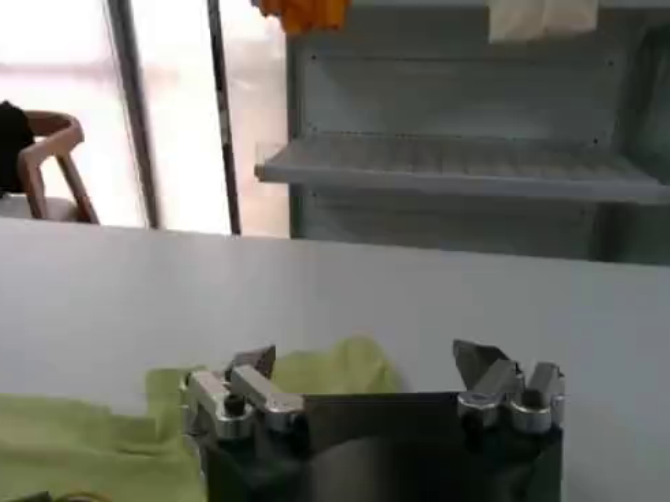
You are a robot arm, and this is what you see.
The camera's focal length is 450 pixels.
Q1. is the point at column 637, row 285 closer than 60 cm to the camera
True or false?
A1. true

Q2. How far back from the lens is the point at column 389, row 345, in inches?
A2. 12.5 in

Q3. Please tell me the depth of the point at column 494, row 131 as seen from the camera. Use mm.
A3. 1262 mm

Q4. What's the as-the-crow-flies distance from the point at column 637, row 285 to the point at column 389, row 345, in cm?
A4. 24.7 cm

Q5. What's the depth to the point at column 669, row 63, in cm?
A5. 103.0 cm

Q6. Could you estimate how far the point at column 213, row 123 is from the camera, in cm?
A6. 168.1 cm

